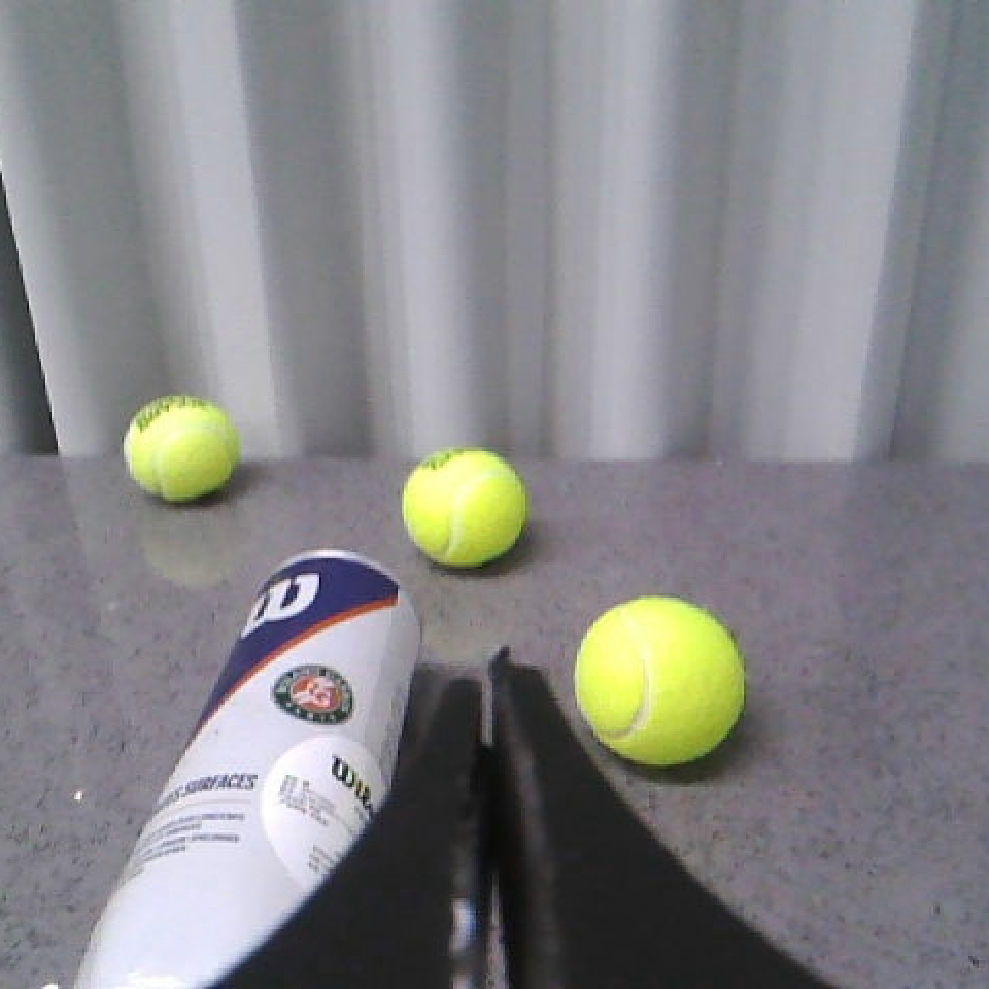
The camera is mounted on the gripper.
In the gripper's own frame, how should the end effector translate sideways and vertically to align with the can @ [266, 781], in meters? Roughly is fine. It's 0.07 meters left and 0.13 meters down.
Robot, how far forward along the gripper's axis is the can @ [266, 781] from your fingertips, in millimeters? About 158 millimeters along the axis.
